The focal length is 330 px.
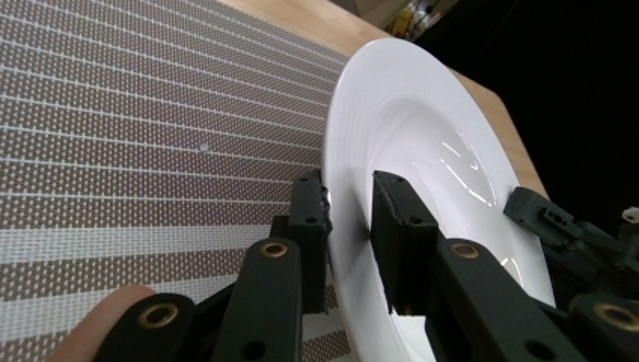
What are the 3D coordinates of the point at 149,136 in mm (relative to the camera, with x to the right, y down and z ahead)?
(-78, -21, 149)

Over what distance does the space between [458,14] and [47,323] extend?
4.544 ft

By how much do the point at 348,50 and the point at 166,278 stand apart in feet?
0.798

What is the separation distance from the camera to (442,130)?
0.201 m

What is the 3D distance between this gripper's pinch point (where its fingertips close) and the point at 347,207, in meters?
0.015

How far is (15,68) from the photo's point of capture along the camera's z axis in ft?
0.417

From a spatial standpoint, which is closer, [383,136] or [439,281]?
[439,281]

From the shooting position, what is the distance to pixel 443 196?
206 millimetres

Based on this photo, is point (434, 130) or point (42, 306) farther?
point (434, 130)

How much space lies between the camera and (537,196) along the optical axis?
213 millimetres

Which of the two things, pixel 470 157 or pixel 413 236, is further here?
pixel 470 157

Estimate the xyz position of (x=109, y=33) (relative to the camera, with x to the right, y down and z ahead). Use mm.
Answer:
(-102, -71, 157)

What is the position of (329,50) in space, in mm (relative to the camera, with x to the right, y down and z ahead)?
(8, -110, 274)

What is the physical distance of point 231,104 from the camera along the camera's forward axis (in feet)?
0.609

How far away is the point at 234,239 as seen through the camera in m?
0.154

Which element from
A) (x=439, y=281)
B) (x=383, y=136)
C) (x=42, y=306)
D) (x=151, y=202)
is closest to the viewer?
(x=439, y=281)

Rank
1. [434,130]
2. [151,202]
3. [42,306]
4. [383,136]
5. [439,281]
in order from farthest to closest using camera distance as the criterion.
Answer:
[434,130] > [383,136] > [151,202] > [42,306] > [439,281]

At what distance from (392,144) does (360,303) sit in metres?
0.105

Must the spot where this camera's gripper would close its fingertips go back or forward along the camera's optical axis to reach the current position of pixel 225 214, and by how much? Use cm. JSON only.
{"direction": "forward", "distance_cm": 4.3}

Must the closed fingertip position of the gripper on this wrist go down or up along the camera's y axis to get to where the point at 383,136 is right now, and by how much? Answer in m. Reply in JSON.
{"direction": "up", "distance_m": 0.030}

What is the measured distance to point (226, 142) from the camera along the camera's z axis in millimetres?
173

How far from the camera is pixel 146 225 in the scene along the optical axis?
0.437 ft

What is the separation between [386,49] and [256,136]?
84 mm

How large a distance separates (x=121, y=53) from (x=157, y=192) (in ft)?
0.240

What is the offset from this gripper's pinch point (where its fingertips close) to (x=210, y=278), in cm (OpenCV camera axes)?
(-5.7, 3.4, 2.7)

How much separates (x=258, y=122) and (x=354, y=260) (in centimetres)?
12.3

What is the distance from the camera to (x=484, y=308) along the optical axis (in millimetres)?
55
